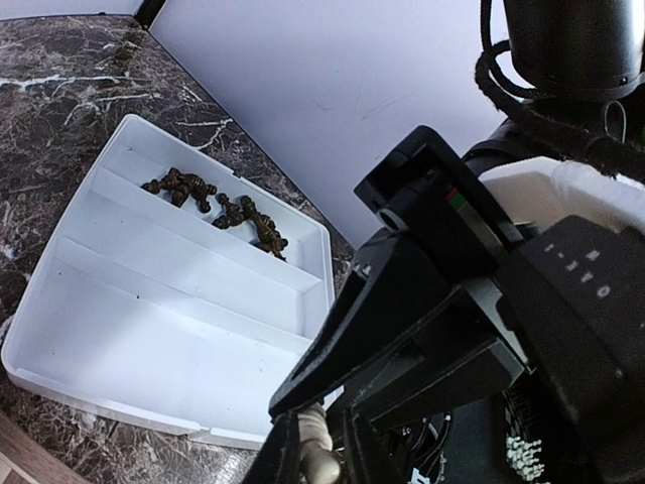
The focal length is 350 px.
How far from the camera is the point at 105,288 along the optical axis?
23.7 cm

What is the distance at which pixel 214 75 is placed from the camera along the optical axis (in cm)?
55.6

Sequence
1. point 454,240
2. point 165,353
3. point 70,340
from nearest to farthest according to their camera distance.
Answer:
point 454,240, point 70,340, point 165,353

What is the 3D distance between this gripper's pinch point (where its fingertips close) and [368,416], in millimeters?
23

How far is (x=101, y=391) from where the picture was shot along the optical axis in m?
0.193

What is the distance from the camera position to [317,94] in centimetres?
52.3

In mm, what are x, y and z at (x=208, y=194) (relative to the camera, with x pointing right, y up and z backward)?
(-115, 54, -364)

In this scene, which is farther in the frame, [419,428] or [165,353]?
[419,428]

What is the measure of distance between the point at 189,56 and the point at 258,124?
194 millimetres

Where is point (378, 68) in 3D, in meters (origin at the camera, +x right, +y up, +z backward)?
(0.099, 0.268, -0.476)

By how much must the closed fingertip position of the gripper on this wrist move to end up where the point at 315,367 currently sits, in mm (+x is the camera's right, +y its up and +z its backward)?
(-2, 14, -14)

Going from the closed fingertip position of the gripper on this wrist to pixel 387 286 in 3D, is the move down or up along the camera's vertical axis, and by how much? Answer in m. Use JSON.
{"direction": "up", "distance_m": 0.042}

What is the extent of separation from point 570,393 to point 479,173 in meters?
0.097

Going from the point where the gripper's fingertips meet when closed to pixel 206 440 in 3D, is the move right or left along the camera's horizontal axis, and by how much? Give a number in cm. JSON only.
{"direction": "left", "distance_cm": 8.2}

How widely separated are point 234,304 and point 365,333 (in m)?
0.240

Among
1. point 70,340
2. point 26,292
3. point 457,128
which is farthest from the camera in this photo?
point 457,128

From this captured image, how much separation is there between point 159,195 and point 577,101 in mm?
342

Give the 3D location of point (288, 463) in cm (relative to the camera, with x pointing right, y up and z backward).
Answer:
(-0.5, -4.8, -6.5)

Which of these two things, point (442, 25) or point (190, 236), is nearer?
point (190, 236)

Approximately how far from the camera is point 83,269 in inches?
8.94

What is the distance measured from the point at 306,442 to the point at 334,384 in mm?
32

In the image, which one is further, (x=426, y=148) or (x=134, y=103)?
(x=134, y=103)

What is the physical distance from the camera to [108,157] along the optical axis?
27.4 cm

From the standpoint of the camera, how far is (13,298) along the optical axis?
0.179 m

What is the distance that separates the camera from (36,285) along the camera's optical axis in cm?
17.4

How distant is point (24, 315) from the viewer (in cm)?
16.0

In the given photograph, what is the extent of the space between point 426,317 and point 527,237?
0.043 meters
